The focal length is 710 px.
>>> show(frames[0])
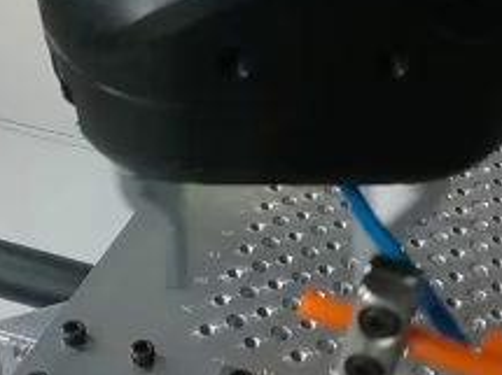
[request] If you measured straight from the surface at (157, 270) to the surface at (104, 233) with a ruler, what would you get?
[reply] ~111.5 cm
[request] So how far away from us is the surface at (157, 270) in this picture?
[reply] ~33.0 cm
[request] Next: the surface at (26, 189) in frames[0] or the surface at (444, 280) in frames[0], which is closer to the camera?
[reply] the surface at (444, 280) in frames[0]
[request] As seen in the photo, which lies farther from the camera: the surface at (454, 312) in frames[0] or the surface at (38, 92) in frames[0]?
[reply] the surface at (38, 92) in frames[0]
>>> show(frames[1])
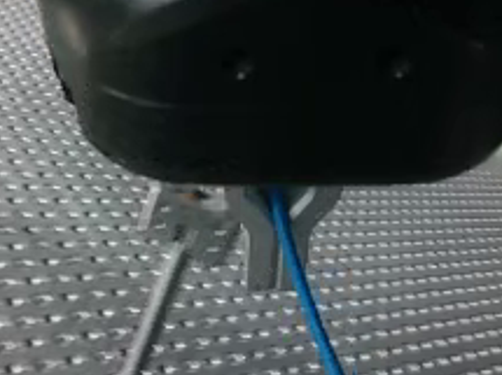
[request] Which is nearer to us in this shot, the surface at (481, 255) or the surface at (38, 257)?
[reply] the surface at (38, 257)
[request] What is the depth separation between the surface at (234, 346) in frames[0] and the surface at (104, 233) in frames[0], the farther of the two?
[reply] ~111.9 cm
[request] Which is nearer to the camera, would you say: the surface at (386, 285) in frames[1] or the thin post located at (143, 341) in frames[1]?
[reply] the thin post located at (143, 341) in frames[1]
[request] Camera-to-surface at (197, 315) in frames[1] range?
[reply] ~38.4 cm
